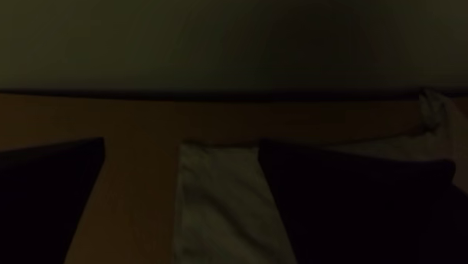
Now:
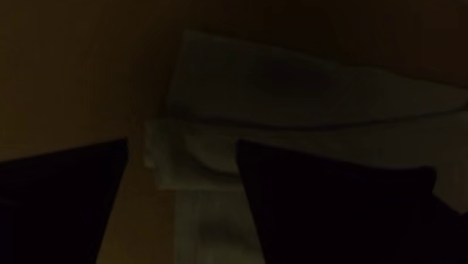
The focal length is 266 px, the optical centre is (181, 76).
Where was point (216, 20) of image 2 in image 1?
[184, 247]
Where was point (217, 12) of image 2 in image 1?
[186, 240]
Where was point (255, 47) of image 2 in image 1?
out of view
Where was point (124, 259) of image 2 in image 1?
out of view
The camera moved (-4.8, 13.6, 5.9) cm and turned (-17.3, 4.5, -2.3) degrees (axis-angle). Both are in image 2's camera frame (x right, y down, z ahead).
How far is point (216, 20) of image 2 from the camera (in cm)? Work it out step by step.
In image 1: (184, 247)
Lens distortion: too large to triangulate
Estimated depth ~ 19.8 cm
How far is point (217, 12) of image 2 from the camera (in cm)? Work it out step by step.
In image 1: (186, 240)
Lens distortion: too large to triangulate
Estimated depth ~ 20.1 cm
